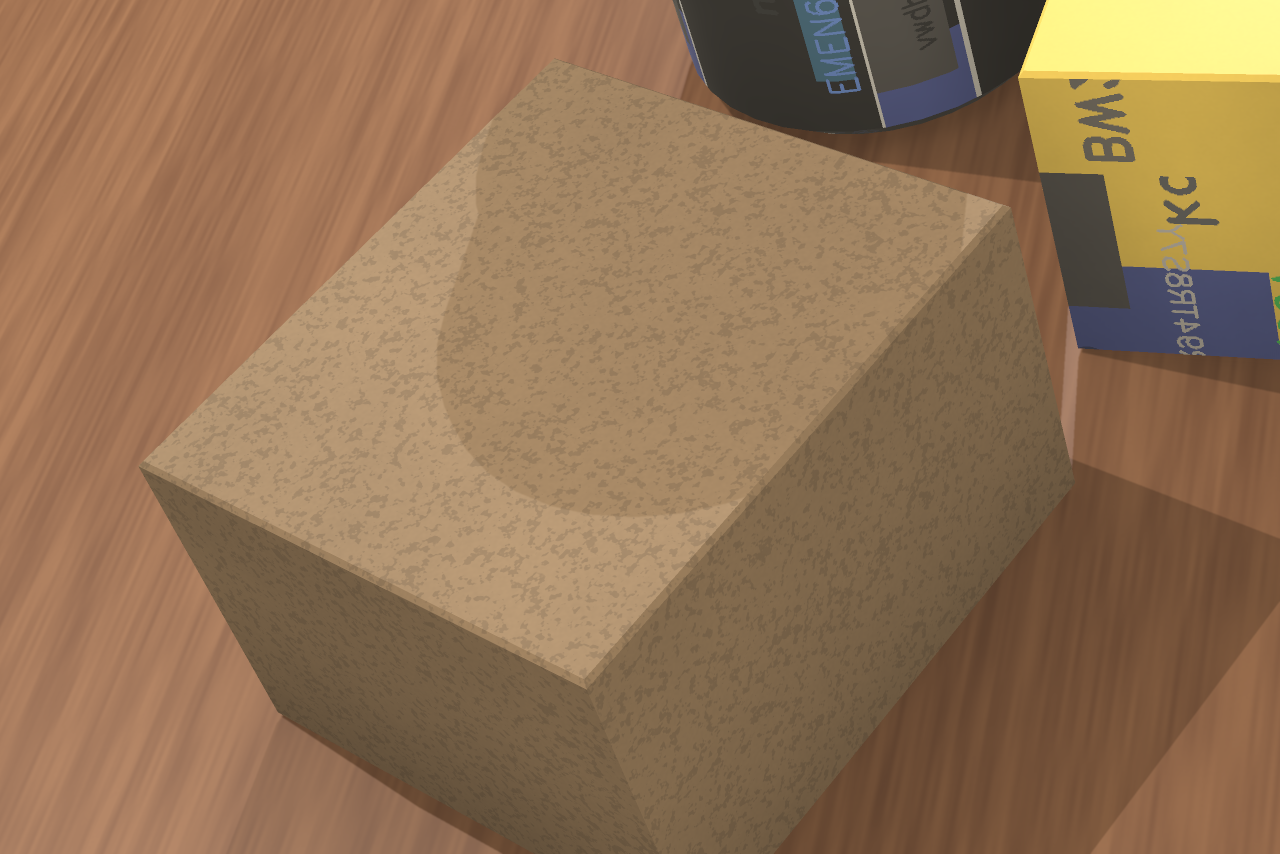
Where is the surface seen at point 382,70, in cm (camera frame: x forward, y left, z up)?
(59.6, 5.3, 7.3)

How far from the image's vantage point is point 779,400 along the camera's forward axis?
1.342 ft

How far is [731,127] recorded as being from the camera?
1.488ft

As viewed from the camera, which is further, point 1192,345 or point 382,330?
point 1192,345

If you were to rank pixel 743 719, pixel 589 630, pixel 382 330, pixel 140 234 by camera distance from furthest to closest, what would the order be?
1. pixel 140 234
2. pixel 382 330
3. pixel 743 719
4. pixel 589 630

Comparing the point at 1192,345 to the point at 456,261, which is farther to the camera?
the point at 1192,345

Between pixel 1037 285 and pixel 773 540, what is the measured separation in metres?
0.12

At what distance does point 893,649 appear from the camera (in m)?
0.44

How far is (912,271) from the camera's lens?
0.42 meters

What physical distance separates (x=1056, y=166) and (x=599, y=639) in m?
0.12

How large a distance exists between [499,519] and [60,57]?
0.26m

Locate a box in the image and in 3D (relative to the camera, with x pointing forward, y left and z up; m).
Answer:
(627, 470), at (0.408, 0.002, -0.006)

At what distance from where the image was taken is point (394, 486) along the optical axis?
0.42 metres

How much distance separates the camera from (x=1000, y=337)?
1.427ft

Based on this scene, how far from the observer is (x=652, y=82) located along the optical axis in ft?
1.87

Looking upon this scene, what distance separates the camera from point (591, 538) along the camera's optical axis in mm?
400

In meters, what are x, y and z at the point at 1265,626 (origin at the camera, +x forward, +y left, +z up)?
(0.439, -0.095, -0.030)

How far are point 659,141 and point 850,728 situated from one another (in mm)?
97
